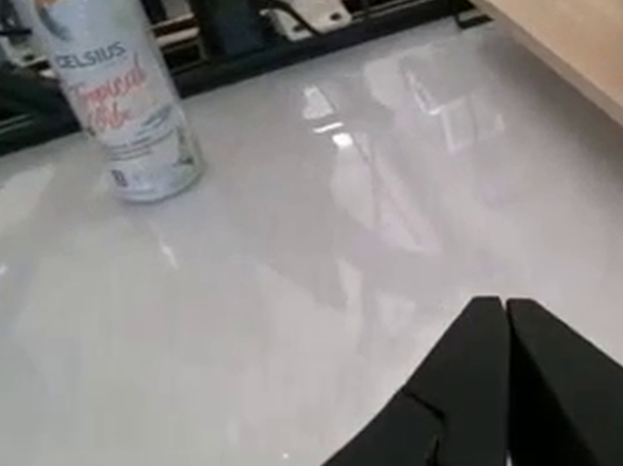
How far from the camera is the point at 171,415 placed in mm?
340

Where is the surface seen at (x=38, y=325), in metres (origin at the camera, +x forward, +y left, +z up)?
(0.415, 0.137, -0.047)

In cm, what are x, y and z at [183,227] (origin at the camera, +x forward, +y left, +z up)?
(45.1, 7.1, 0.4)

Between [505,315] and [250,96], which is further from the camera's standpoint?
[250,96]

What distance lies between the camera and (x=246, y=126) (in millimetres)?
524

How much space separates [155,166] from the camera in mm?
459

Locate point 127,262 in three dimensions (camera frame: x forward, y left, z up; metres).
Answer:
(0.437, 0.099, -0.015)

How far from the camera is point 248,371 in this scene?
0.347 meters

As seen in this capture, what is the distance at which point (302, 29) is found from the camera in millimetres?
578

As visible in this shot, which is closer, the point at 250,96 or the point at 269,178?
the point at 269,178

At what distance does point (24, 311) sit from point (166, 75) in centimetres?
14.9

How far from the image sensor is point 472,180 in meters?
0.411

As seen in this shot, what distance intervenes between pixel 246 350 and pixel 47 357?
0.104 meters

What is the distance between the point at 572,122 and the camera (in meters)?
0.430

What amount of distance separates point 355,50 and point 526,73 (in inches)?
5.61

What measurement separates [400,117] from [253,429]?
238mm

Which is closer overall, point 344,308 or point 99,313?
point 344,308

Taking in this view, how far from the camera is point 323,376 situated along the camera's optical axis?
0.332 metres

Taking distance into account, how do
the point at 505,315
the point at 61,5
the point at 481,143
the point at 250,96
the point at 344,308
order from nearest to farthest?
the point at 505,315
the point at 344,308
the point at 61,5
the point at 481,143
the point at 250,96

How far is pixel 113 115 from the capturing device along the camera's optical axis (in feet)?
1.433

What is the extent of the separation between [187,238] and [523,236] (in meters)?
0.188

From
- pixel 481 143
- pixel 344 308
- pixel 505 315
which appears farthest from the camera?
pixel 481 143

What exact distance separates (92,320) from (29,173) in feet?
0.610
